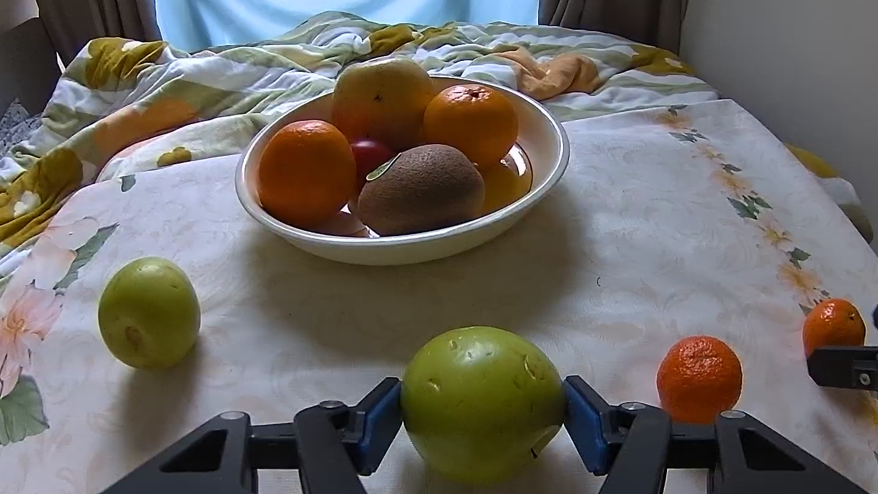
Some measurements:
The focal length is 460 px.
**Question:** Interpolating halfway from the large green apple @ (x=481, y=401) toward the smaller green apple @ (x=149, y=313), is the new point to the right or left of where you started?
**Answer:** left

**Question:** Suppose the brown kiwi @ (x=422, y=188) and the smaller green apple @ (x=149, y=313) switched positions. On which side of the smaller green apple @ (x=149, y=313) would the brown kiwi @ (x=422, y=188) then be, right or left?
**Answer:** left

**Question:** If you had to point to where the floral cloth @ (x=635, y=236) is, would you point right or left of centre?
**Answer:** right

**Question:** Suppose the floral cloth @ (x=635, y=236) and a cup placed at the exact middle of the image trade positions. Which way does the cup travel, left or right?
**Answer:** right

